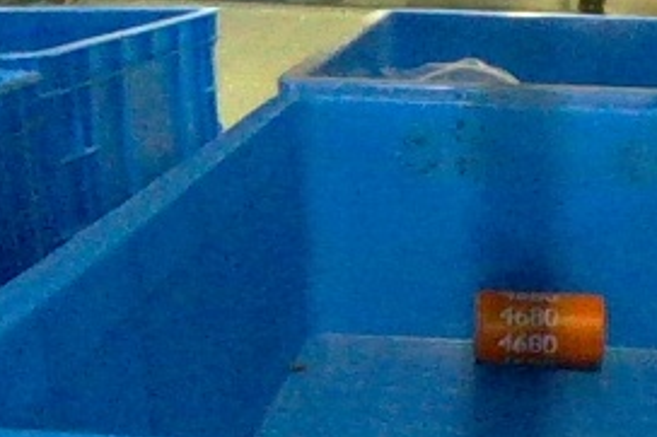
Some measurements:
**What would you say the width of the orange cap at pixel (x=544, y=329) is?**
43 mm

